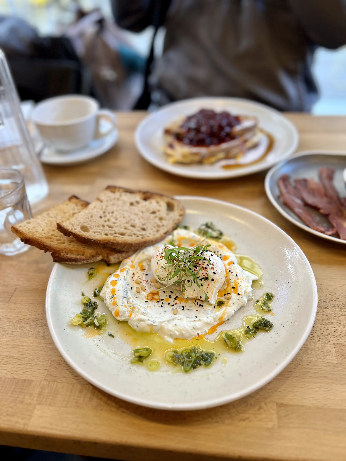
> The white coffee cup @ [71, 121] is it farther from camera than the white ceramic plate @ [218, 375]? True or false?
True.
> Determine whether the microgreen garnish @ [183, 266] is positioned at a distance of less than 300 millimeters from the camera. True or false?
False.
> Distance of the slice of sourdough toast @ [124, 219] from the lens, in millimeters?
542 millimeters.
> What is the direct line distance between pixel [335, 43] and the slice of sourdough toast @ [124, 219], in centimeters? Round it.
50 centimeters.
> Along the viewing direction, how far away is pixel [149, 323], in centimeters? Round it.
44 centimeters.
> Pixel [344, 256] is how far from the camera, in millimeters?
516 millimeters.
